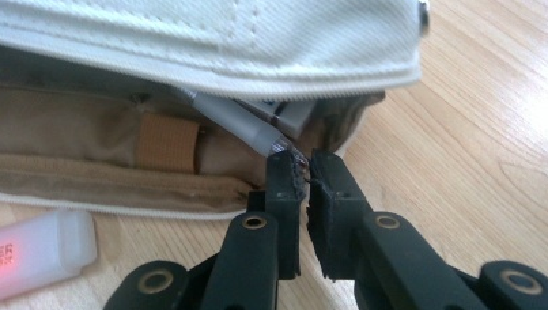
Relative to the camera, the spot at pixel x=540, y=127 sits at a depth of 138 mm.
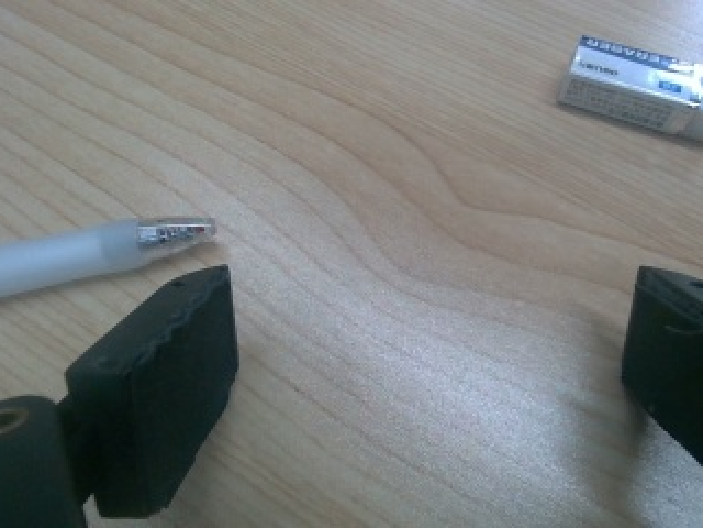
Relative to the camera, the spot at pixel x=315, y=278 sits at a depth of 113 mm.
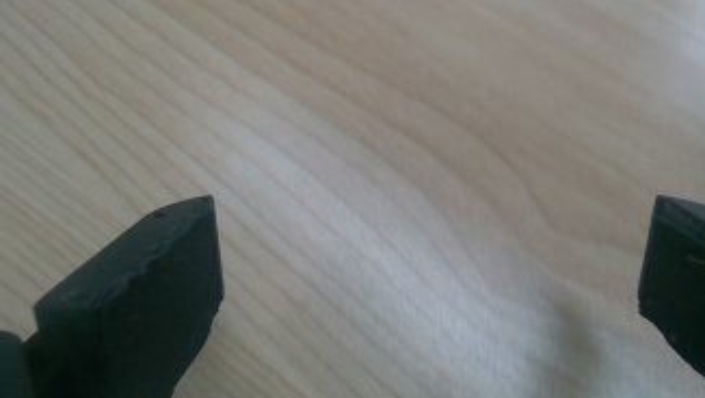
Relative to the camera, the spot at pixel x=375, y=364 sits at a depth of 112 mm.
